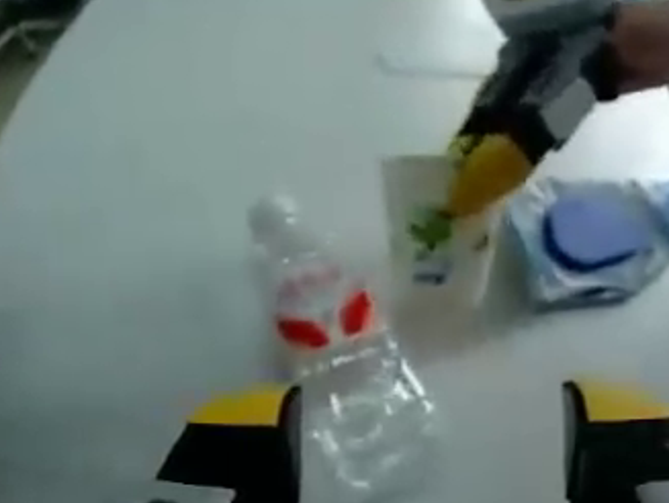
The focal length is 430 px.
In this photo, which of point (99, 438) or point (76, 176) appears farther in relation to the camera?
point (76, 176)

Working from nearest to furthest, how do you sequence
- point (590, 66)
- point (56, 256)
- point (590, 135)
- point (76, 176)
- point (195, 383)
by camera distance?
point (590, 66), point (195, 383), point (56, 256), point (76, 176), point (590, 135)

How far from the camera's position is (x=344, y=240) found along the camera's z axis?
0.30m

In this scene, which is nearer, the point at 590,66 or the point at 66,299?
the point at 590,66

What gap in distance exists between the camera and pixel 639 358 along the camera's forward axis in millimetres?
253

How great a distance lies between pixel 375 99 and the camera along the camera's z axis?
43.9 cm

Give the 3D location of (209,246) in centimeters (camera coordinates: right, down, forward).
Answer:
(-8.5, -0.2, 28.8)

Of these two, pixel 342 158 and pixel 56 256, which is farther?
pixel 342 158

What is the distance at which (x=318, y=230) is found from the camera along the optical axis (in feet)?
1.01

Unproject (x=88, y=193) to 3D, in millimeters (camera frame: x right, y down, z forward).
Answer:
(-198, -39, 305)

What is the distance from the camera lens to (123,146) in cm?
34.4

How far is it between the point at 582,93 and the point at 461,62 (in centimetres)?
40.1

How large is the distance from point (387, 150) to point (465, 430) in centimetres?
25.1

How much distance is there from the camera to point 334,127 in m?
0.39

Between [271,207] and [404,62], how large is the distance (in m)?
0.36

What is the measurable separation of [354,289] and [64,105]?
0.38m

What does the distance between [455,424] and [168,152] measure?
0.30 m

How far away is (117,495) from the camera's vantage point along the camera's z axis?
176 millimetres

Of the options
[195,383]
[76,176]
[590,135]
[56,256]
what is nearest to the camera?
[195,383]

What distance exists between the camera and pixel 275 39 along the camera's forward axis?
517mm

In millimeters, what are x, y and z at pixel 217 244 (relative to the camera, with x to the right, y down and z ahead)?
(-80, -4, 290)

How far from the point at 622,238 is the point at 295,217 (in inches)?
11.04

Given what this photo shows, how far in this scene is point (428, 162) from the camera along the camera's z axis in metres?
0.22
